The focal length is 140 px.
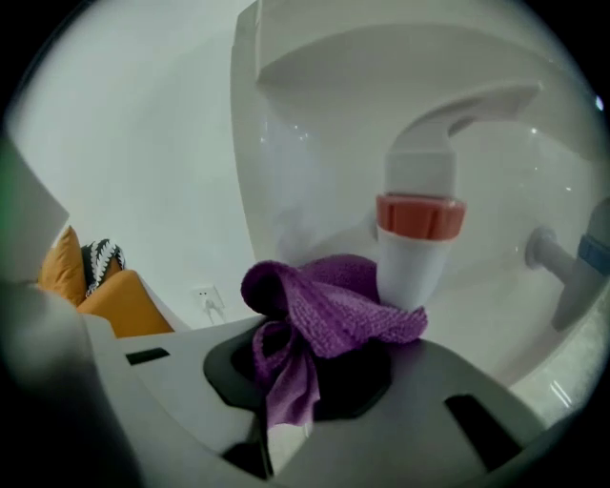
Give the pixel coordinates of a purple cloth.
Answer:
[330, 306]

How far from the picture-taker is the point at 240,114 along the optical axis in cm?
25.2

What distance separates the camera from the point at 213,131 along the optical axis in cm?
25.1

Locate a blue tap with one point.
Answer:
(582, 260)

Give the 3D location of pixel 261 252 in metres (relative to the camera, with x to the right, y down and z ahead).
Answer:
(-0.121, 0.028, 0.383)

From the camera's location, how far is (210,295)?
1.279 ft

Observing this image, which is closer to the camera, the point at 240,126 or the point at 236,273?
the point at 240,126

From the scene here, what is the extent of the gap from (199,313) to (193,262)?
206 millimetres

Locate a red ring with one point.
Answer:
[419,230]

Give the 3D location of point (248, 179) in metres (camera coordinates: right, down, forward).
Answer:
(-0.137, -0.149, 0.314)

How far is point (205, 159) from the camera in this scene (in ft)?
0.889

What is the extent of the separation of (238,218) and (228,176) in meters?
0.106

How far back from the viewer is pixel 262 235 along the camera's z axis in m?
0.368

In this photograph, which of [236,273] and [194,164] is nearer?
[194,164]

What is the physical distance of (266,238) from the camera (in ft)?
1.221

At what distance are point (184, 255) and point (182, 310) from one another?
233 mm

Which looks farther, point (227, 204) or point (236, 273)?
point (236, 273)

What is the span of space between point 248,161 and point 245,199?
0.301 ft

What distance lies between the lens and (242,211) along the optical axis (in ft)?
1.104

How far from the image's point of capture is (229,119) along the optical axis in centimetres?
25.0
